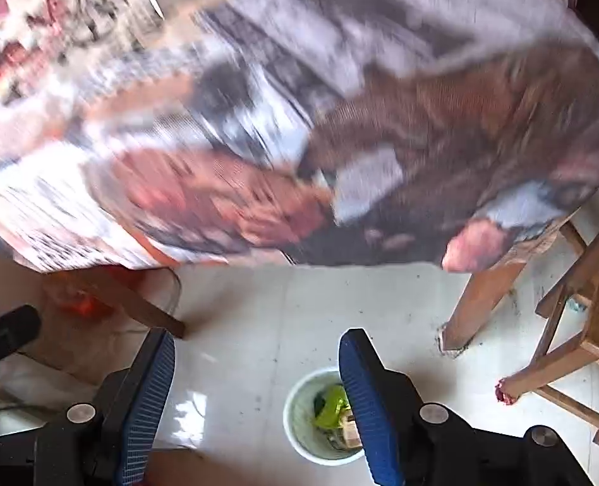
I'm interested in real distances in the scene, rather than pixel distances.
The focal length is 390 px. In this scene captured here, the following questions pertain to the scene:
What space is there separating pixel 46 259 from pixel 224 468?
62.0cm

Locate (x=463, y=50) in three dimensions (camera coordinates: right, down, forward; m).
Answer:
(0.107, -0.120, 0.209)

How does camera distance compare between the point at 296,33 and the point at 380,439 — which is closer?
the point at 380,439

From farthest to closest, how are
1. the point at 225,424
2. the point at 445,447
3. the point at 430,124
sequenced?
1. the point at 225,424
2. the point at 430,124
3. the point at 445,447

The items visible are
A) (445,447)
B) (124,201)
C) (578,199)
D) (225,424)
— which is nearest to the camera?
(445,447)

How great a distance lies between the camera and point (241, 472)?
76.5cm

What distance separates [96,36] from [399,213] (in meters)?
0.39

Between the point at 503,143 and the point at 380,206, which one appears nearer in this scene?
the point at 503,143

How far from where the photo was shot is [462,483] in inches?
2.34

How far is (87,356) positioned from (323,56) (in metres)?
1.05

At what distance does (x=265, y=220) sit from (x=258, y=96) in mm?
114

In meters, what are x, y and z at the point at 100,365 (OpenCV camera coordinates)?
(-0.541, 0.342, 0.937)

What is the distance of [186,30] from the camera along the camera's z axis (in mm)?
302

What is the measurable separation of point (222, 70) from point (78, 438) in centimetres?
24.8

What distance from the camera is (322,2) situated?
272 millimetres

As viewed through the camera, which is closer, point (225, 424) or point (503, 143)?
point (503, 143)

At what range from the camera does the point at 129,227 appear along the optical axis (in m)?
0.35

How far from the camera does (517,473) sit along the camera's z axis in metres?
0.07

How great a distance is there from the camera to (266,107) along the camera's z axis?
0.718 feet

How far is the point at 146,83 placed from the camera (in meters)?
0.27

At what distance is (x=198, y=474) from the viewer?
775 mm

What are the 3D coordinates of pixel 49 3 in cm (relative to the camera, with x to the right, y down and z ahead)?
(-38.0, -38.4, 43.3)

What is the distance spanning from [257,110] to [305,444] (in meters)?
0.62
